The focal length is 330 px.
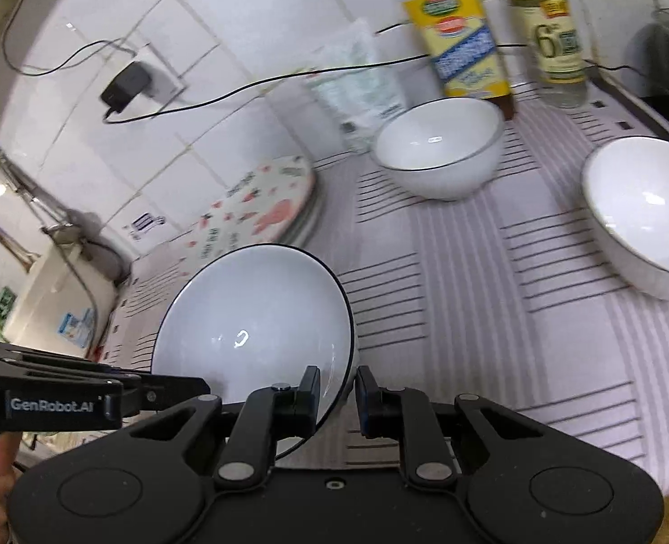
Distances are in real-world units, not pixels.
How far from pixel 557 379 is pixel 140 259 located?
2.345 ft

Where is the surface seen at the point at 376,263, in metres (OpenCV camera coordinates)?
(0.036, -0.008, 0.281)

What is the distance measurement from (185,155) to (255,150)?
11.7 cm

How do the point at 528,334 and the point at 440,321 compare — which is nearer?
the point at 528,334

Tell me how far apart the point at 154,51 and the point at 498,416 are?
0.513 m

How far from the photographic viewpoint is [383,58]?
1.061ft

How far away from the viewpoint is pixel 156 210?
557 mm

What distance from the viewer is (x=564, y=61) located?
23.4cm

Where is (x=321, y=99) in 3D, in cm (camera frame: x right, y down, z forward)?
(-1.5, -20.6, 36.1)

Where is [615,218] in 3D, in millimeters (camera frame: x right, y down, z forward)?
(180, -39, 157)

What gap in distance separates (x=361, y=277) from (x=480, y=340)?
0.118 meters

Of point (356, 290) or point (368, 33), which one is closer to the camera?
point (356, 290)

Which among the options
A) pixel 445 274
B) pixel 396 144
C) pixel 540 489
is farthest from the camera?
pixel 396 144

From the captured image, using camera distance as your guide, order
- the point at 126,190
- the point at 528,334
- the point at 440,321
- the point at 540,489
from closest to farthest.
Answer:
1. the point at 540,489
2. the point at 528,334
3. the point at 440,321
4. the point at 126,190

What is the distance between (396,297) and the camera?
24.9 cm

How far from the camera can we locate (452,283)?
230 mm

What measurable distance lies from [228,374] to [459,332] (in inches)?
5.73

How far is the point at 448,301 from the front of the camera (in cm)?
22.3

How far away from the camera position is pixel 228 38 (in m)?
0.330

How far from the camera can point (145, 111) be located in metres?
0.399

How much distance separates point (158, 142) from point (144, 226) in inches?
8.22

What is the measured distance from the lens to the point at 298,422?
3.48 inches

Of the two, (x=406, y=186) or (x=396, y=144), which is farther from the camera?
(x=396, y=144)
